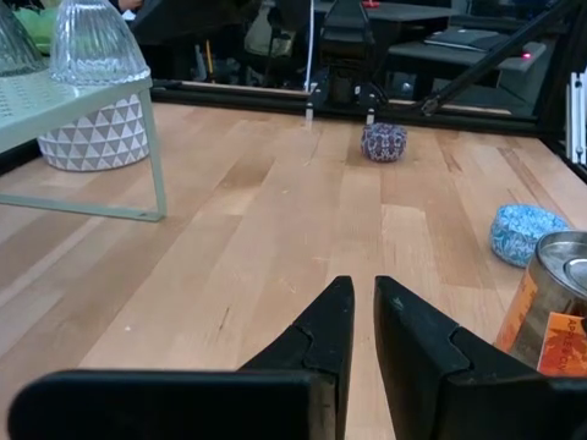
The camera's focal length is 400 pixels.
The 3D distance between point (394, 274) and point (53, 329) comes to 26.1 cm.
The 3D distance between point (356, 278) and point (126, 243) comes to 21.1 cm.
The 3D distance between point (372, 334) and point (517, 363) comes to 23.1 cm.
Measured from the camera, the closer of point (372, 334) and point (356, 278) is point (372, 334).
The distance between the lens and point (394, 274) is 34.0 cm.
